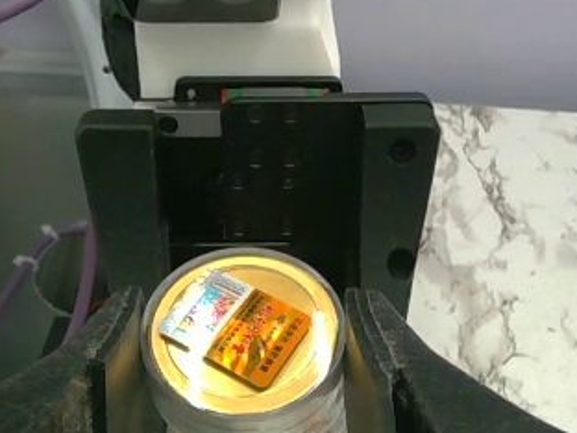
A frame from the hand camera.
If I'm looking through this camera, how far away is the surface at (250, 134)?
21.0 centimeters
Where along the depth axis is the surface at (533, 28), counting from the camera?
71.9 centimeters
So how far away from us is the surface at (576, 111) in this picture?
78.1 centimeters
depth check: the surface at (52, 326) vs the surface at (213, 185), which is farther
the surface at (52, 326)
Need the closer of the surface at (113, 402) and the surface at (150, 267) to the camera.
the surface at (113, 402)
